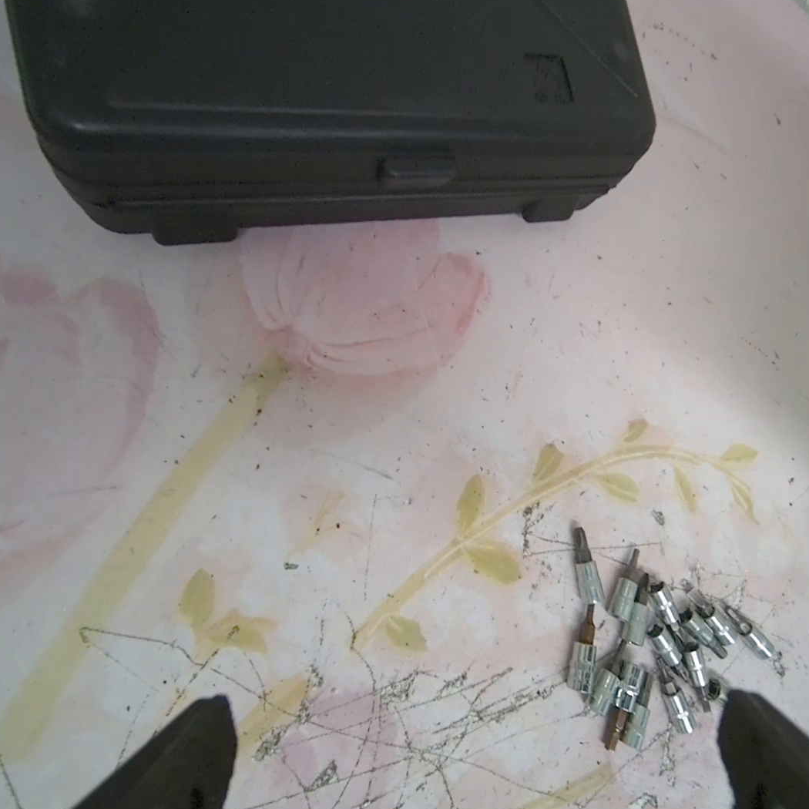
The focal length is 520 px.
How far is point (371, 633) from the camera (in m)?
0.215
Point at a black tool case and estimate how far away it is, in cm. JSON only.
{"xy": [232, 105], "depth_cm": 15.9}
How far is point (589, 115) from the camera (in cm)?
21.2
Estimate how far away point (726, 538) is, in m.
0.291
